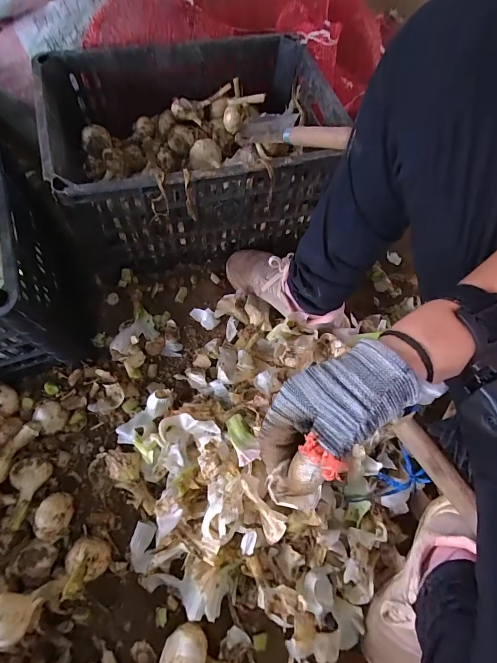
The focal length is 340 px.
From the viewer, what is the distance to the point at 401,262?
27.62 inches

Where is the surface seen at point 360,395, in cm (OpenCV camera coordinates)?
(7.2, 4.1, 22.0)

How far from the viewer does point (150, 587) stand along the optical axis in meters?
0.456

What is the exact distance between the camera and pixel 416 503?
51.8 cm

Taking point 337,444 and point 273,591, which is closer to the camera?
point 337,444

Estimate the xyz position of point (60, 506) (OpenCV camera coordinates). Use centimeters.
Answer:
(-24.4, 22.8, 44.7)

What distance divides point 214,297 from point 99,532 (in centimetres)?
40.2

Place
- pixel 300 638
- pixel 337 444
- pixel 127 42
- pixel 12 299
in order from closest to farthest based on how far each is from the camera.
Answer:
pixel 337 444
pixel 12 299
pixel 300 638
pixel 127 42

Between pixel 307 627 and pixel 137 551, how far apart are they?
0.237 metres

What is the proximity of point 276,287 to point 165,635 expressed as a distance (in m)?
0.510

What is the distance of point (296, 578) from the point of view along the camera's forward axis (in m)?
0.461

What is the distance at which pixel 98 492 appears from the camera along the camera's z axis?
0.497 meters

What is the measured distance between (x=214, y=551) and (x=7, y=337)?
0.361 metres

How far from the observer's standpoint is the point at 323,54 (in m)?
0.540

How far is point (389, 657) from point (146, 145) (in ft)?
2.610

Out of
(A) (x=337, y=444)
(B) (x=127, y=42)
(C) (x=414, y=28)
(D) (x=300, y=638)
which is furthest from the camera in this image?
(B) (x=127, y=42)

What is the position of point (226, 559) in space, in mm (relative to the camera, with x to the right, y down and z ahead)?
(-29, 299, 452)

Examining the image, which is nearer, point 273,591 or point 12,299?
point 12,299

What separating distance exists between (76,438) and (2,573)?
17.5 cm

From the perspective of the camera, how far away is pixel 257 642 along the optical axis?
45.6 centimetres

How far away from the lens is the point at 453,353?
235mm

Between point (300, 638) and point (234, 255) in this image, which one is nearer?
point (300, 638)

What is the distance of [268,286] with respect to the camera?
56.1cm
